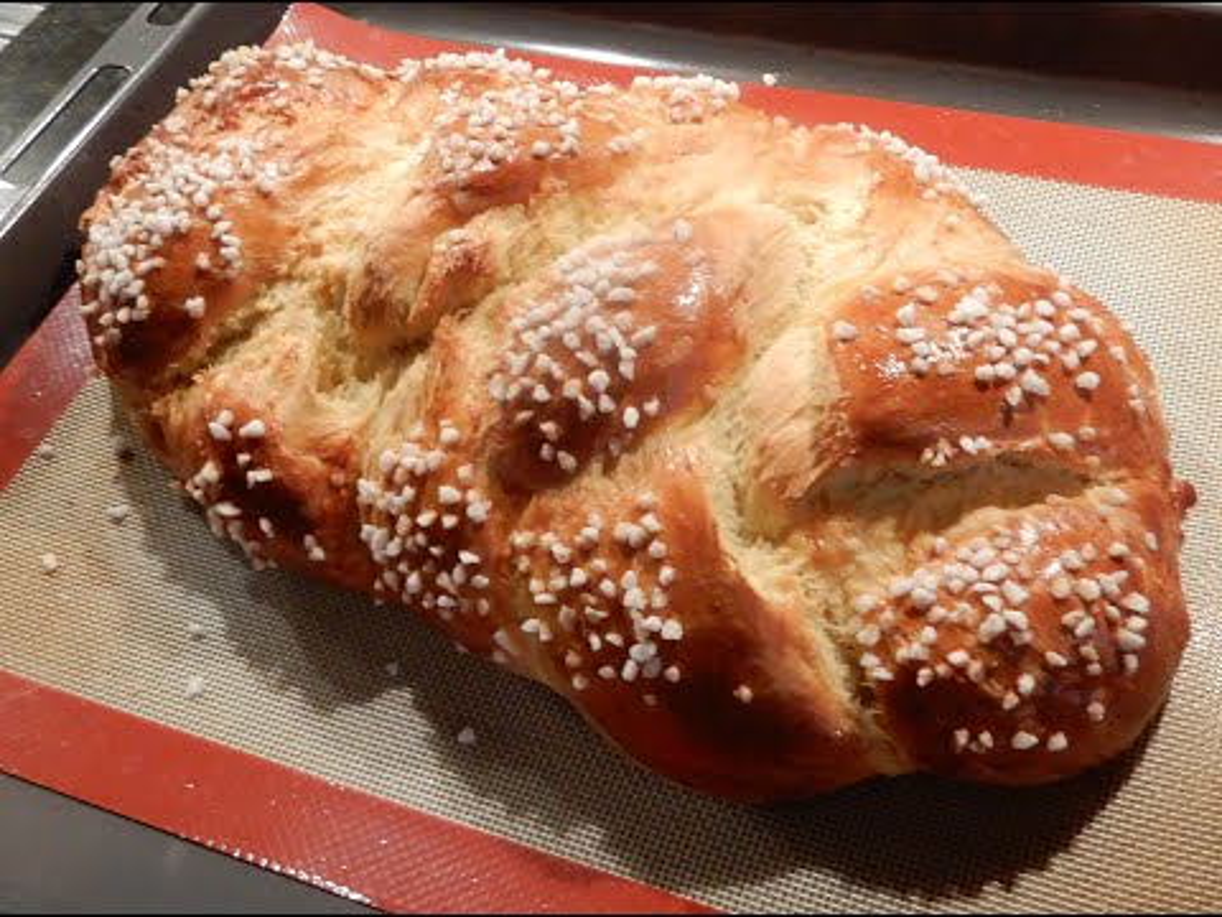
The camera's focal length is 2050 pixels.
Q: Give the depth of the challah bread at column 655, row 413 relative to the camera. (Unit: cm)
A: It's 59.2cm away.
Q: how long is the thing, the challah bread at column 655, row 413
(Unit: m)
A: Approximately 0.340m.
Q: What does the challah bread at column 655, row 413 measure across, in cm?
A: The challah bread at column 655, row 413: about 17.6cm.
